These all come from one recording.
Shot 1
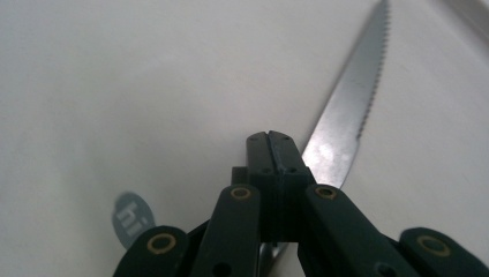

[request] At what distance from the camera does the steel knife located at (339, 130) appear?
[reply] 10.8 cm
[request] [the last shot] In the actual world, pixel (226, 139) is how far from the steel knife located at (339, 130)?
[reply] 4.9 cm
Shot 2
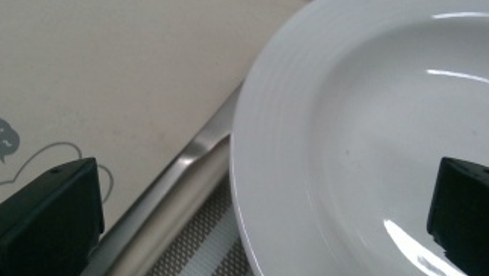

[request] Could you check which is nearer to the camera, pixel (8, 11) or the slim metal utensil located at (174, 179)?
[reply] the slim metal utensil located at (174, 179)
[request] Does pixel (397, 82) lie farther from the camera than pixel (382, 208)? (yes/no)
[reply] yes
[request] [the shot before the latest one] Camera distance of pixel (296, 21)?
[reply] 12.1 cm
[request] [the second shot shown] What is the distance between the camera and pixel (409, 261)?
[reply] 13.1 cm
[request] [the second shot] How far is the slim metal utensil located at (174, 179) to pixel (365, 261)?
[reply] 8.7 cm
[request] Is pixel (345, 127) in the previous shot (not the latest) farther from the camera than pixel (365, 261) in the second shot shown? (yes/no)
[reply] no
